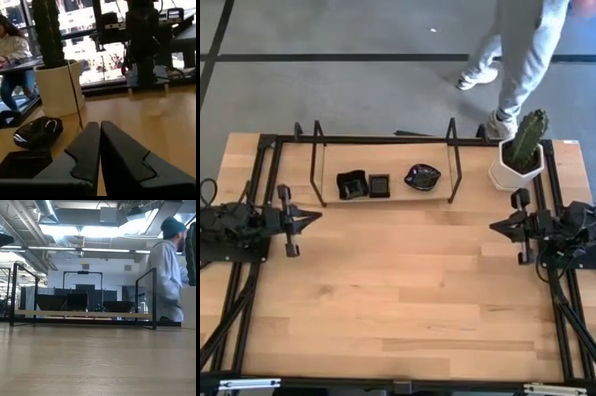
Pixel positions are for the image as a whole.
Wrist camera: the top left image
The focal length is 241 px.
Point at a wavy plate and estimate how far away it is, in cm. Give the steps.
Location: (36, 130)
Endpoints: (16, 144), (61, 123)
Span in the image = √((61 - 16)² + (144 - 123)²) = 50 px
Real span ≈ 9.0 cm
Depth = focal length × real span / span in the image = 241 × 9.0 / 50 = 43.4 cm
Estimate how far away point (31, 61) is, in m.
2.101
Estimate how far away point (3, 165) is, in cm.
35.4
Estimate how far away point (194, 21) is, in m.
1.316
